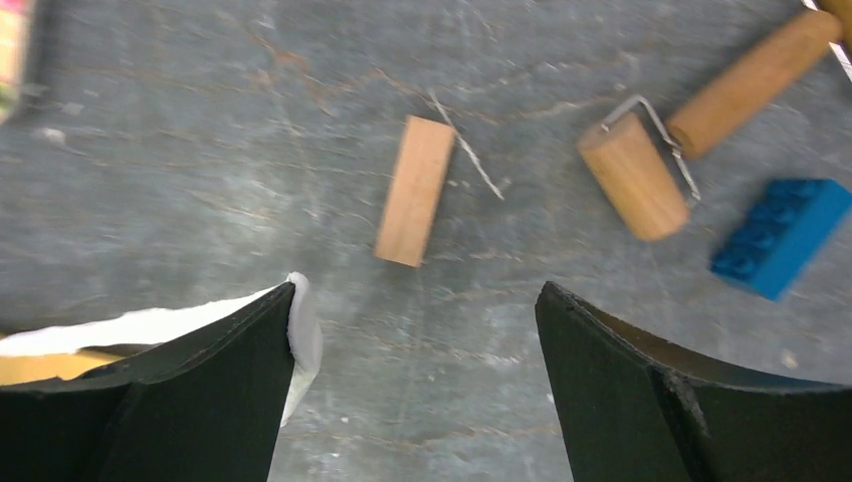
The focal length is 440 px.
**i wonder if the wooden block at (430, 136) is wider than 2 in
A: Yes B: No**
B

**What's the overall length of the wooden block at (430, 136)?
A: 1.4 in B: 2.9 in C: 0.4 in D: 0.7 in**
B

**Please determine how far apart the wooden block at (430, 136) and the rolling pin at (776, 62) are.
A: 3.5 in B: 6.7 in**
B

